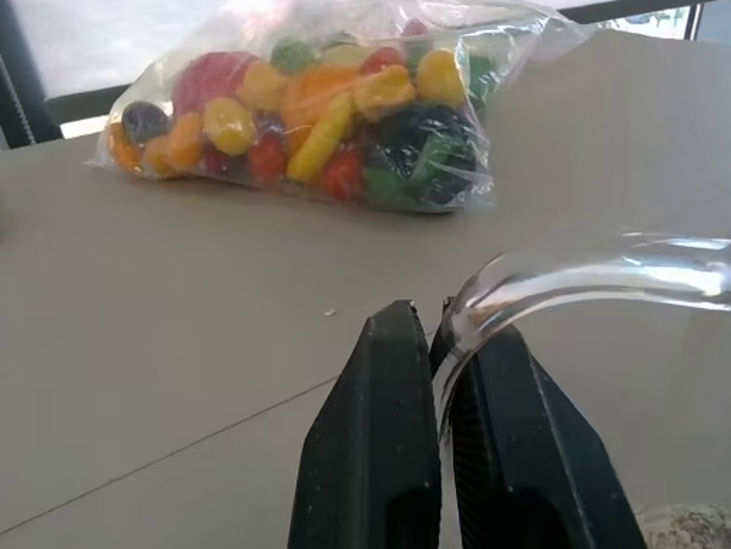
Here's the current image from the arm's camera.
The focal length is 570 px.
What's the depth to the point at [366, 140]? Maybe 29 centimetres.
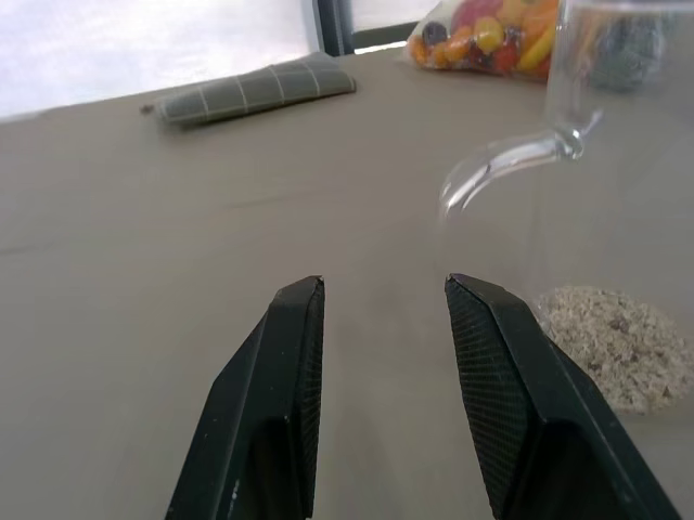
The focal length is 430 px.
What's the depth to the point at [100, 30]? Maybe 72 centimetres.
